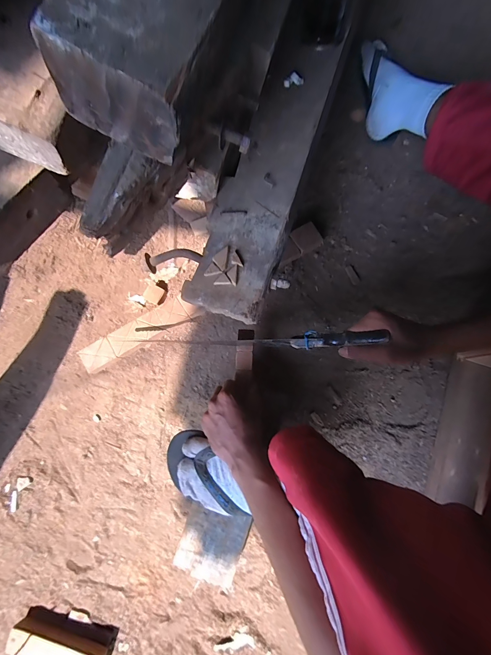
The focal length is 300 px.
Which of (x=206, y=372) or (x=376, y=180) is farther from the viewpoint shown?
(x=376, y=180)

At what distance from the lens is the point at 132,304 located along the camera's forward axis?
2.185 ft

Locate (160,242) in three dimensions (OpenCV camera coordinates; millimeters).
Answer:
(-193, -193, 679)

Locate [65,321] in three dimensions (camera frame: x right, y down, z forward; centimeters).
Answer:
(-39.6, -1.3, 65.9)

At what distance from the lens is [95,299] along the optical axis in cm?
67.0

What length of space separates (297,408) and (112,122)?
1.754 ft

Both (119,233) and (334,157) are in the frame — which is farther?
(334,157)

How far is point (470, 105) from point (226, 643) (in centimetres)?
105.6

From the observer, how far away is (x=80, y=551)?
572 millimetres

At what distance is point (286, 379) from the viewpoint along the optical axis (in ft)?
2.057

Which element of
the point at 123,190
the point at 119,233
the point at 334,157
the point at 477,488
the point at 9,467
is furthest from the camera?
the point at 334,157

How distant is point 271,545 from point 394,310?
1.694 ft

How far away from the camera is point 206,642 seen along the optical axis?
0.544 meters

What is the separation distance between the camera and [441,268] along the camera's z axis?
0.675 meters

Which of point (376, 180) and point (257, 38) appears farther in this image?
point (376, 180)

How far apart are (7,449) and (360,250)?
863 mm

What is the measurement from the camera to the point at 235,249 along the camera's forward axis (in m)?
0.415

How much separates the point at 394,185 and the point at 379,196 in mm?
44

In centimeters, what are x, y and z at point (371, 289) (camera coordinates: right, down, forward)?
(28.2, -8.5, 66.7)

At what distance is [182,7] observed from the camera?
21.1cm

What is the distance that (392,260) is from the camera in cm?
68.4

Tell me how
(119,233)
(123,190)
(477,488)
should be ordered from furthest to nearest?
(477,488)
(119,233)
(123,190)

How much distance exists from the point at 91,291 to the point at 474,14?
1222 mm
